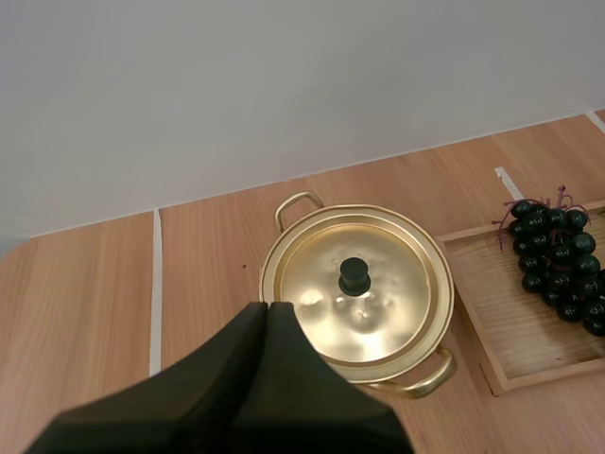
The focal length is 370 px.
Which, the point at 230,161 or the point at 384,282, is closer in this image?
the point at 384,282

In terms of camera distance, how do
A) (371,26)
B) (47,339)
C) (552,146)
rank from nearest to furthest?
(371,26)
(47,339)
(552,146)

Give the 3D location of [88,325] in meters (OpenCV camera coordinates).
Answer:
(-0.247, 0.112, 0.408)

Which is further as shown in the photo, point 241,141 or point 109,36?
point 241,141

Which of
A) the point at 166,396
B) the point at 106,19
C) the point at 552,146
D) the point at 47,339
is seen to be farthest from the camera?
the point at 552,146

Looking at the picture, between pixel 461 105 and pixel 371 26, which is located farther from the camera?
pixel 461 105

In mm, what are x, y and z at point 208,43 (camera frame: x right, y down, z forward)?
(-90, -162, 325)

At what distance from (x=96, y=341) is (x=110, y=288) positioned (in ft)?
0.206

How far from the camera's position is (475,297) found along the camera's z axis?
0.374 meters

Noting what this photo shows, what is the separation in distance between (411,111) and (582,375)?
1.059 feet

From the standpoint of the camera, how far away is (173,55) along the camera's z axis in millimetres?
327

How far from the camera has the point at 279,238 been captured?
35.5 cm

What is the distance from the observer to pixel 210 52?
0.332 metres

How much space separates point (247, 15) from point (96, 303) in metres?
0.350

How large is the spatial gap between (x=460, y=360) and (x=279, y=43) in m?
0.345

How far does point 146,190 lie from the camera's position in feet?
1.510

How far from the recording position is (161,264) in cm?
44.4

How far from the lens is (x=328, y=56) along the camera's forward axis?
360 millimetres

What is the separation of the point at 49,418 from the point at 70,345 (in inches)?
2.78

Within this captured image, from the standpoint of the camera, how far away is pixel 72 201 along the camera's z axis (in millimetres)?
450

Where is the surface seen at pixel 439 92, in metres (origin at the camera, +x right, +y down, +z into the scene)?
(0.152, -0.157, 0.428)

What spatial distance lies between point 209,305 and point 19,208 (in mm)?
266

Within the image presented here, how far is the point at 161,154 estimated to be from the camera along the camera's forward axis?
418mm
